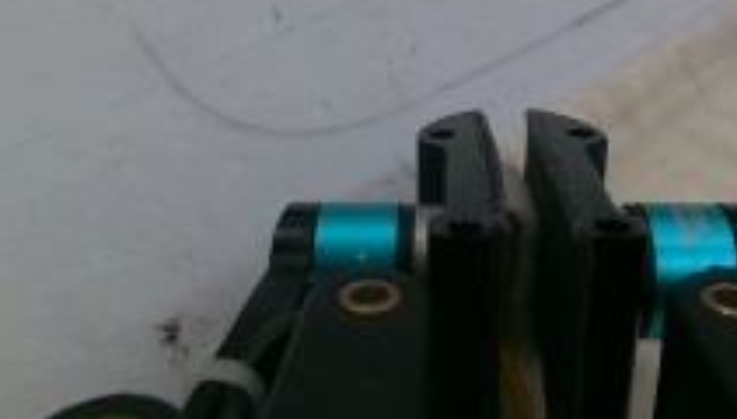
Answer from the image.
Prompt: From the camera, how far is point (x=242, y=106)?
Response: 13cm

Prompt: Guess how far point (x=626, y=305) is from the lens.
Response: 8cm

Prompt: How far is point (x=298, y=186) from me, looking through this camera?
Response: 12cm

